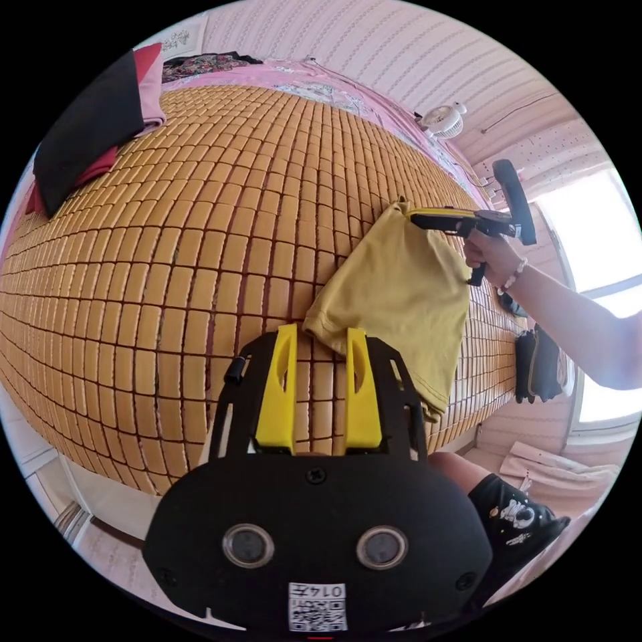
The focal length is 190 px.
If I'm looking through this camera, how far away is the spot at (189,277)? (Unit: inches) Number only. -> 5.8
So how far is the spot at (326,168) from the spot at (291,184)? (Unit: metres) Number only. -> 0.086
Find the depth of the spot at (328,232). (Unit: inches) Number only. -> 8.5
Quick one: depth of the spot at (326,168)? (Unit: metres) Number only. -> 0.239
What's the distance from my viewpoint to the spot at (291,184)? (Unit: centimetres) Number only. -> 20.7
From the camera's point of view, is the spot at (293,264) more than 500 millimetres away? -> Nope.
